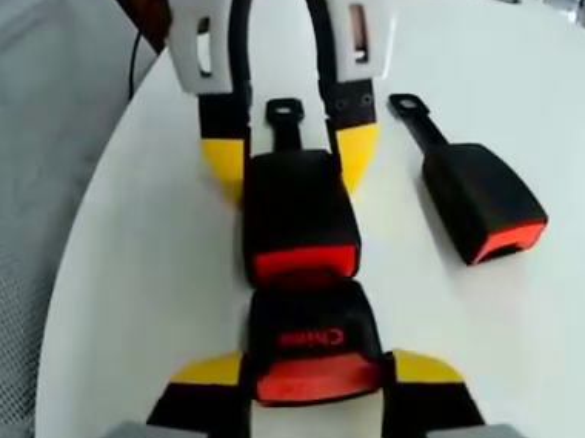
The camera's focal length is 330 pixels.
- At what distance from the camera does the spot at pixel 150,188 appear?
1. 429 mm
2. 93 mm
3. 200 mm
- 3
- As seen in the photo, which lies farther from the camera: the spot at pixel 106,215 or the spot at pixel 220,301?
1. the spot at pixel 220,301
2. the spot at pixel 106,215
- 2
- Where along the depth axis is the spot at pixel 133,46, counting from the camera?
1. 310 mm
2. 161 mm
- 1
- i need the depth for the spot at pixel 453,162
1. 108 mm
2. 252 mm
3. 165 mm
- 3
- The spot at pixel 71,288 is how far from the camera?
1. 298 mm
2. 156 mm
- 2
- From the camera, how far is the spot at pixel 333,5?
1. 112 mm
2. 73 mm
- 1
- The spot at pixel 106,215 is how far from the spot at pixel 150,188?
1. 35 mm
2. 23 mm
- 1
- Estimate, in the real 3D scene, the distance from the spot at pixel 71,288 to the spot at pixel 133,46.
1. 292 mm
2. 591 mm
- 1
